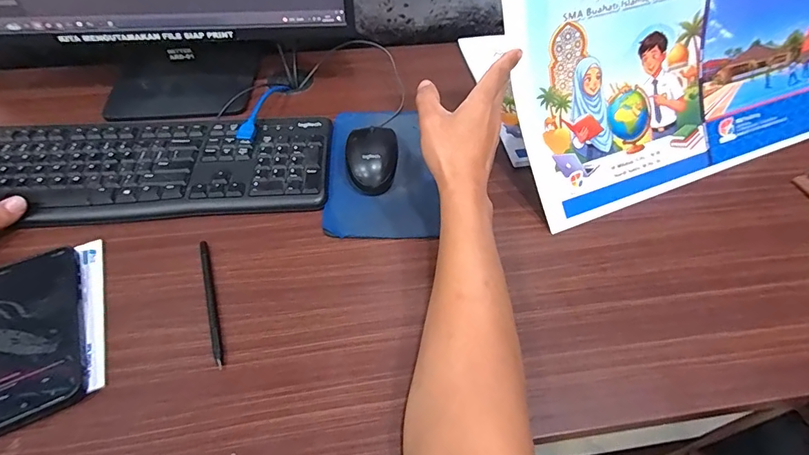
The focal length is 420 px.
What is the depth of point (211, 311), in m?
0.39
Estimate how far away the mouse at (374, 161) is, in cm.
49.1
